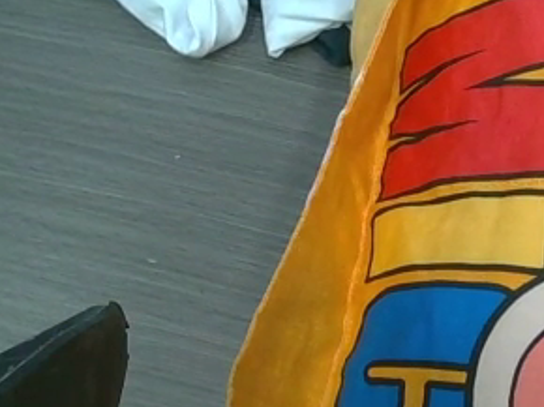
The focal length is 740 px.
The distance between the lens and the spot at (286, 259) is 9.4 inches.
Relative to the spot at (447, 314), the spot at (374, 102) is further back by 2.4 inches.
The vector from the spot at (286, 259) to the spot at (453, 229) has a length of 2.2 inches.
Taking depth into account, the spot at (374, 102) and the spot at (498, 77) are 2.0 inches apart.
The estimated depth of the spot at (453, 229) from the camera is 9.2 inches.
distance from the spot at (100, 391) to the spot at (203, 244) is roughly 10.7 inches
